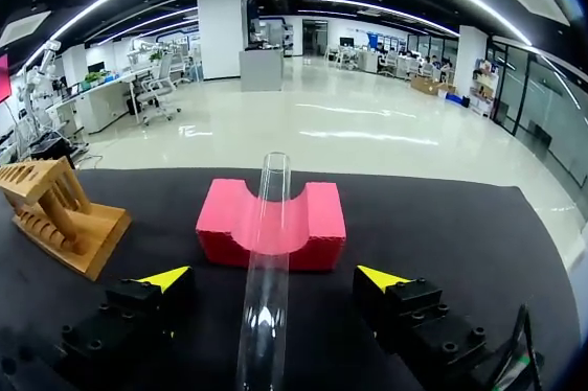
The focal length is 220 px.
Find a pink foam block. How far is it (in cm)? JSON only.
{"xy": [313, 240], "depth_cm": 11.1}
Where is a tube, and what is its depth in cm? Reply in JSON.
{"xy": [259, 366], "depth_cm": 7.5}
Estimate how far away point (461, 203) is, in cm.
18.2
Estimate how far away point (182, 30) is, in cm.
435.8
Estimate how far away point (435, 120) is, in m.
2.838
